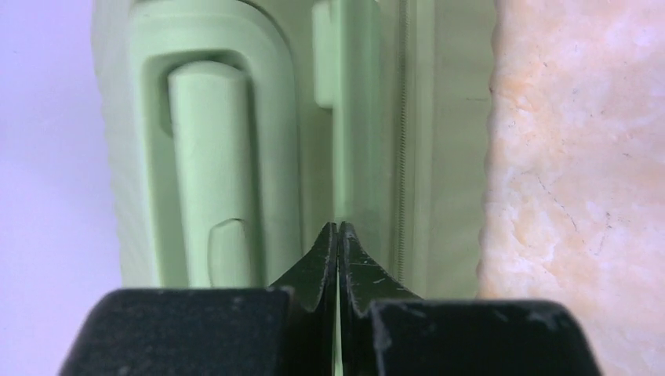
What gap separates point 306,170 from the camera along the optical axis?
0.502 ft

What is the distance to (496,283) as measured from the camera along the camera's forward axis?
29.0 cm

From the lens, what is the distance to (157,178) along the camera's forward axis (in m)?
0.16

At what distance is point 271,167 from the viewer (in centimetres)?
14.0

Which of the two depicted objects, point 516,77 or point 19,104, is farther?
point 19,104

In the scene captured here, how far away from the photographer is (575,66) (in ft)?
0.74

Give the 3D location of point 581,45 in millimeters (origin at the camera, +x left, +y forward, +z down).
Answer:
(-161, 221, -95)

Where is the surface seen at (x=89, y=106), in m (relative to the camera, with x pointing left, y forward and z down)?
(0.385, 0.518, -0.126)

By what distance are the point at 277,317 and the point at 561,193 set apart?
268 millimetres

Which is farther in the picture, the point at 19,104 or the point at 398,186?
the point at 19,104

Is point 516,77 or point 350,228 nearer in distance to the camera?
point 350,228

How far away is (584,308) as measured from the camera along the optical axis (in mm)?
239

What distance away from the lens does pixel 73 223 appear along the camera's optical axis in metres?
0.50

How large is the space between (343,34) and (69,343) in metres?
0.61

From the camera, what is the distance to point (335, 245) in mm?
115

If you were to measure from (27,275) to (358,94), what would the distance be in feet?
1.89

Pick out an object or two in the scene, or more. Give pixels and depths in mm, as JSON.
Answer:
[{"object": "green handle", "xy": [208, 157], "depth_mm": 130}, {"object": "raised green strip", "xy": [349, 117], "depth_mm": 148}]

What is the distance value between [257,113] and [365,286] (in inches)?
3.36
